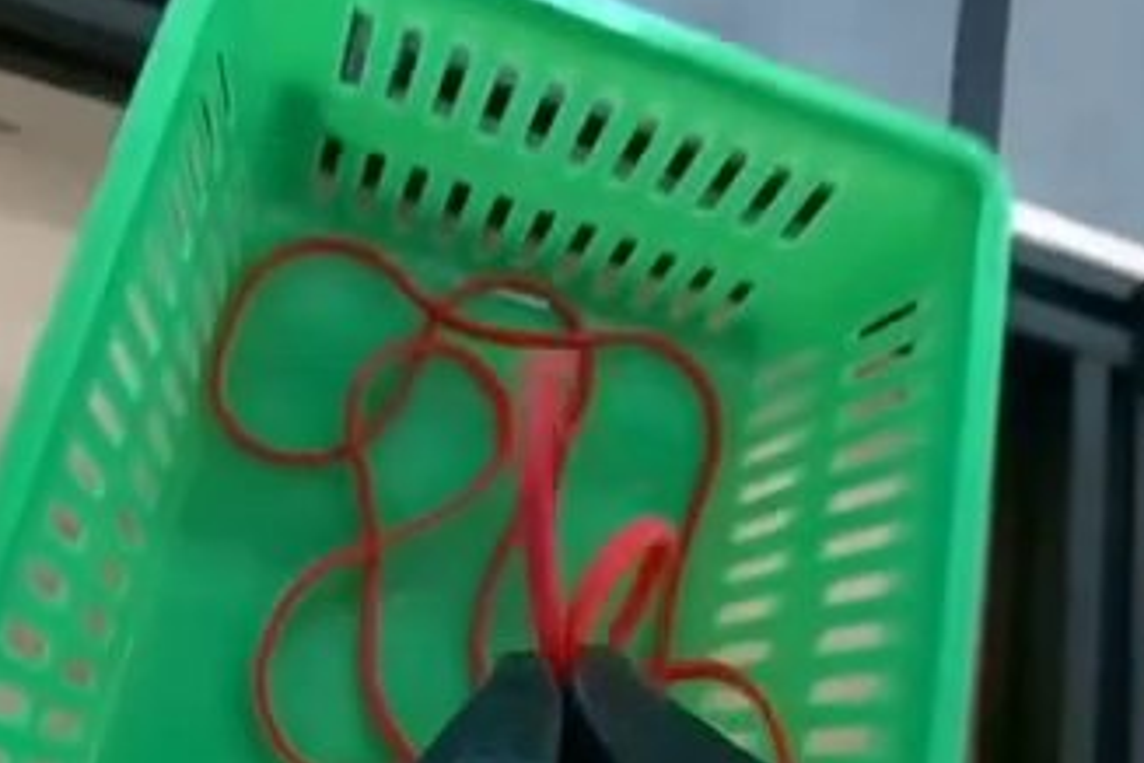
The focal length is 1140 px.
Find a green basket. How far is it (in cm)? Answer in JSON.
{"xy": [477, 432], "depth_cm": 18.7}
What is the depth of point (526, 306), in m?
0.193
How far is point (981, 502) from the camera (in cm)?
14.3
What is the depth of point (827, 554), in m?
0.163
